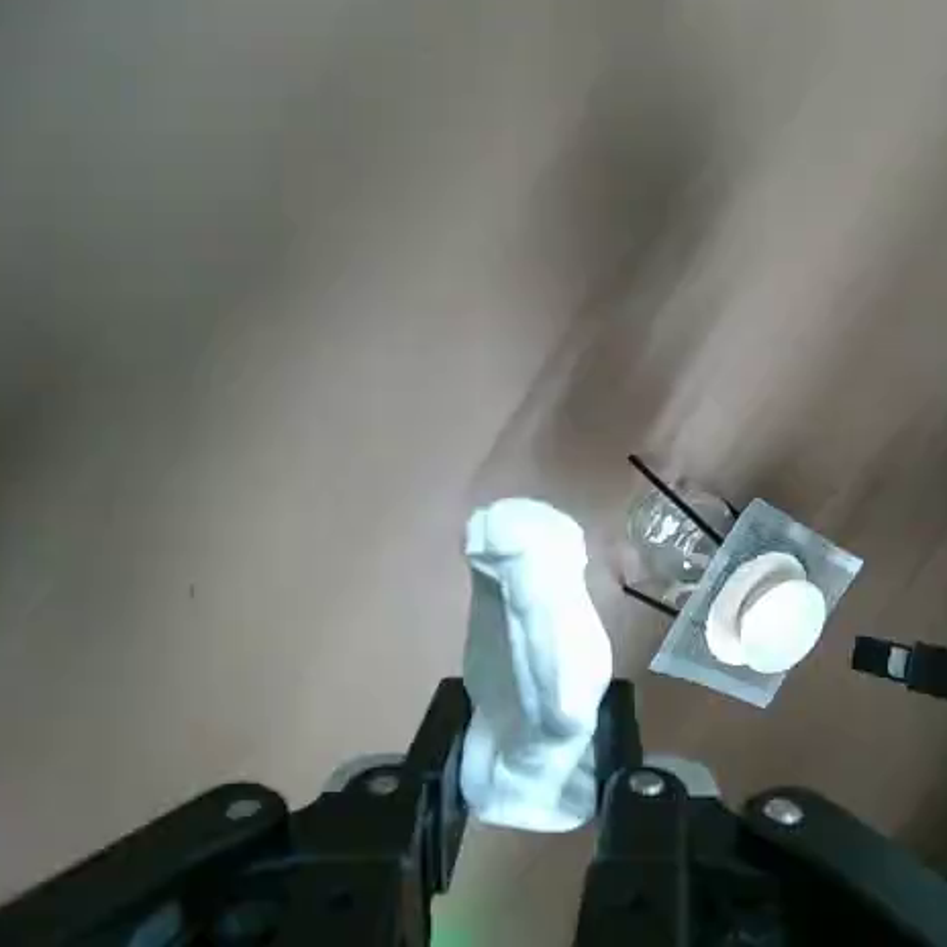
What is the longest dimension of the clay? 6.0 cm.
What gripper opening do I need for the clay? 2.7 cm.
